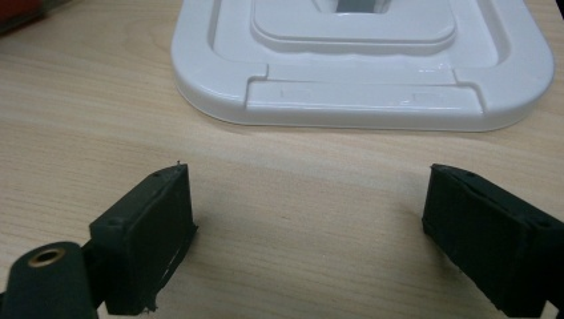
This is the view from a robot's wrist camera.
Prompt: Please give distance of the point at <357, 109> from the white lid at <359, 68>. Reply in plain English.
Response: distance from the point at <357, 109> to the white lid at <359, 68> is roughly 2.8 cm

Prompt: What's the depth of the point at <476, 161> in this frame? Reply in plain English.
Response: The distance between the camera and the point at <476, 161> comes out to 11.3 cm.

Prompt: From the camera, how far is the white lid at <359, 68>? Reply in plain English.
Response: The camera sees the white lid at <359, 68> at a depth of 12.9 cm.

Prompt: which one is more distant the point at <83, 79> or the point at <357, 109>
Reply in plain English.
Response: Measured from the camera, the farther of the point at <83, 79> and the point at <357, 109> is the point at <83, 79>.

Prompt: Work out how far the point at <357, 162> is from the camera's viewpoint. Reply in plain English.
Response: In this image, the depth of the point at <357, 162> is roughly 11.3 cm.

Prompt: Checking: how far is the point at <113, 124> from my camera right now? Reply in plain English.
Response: The point at <113, 124> lies at roughly 12.3 cm from the camera.

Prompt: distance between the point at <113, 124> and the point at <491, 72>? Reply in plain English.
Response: The segment joining the point at <113, 124> and the point at <491, 72> has a length of 16.0 cm.

